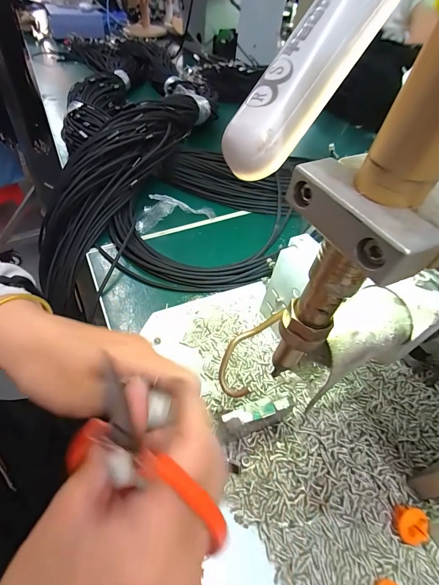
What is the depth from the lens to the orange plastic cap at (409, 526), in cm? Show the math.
Opposite edges: (411, 506), (411, 546)
Physical span across the view ~ 2.5 cm
Apparent span = 546 - 506 = 40 px
Focal length ~ 300 px
Depth = focal length * physical span / apparent span = 300 * 2.5 / 40 = 18.8 cm
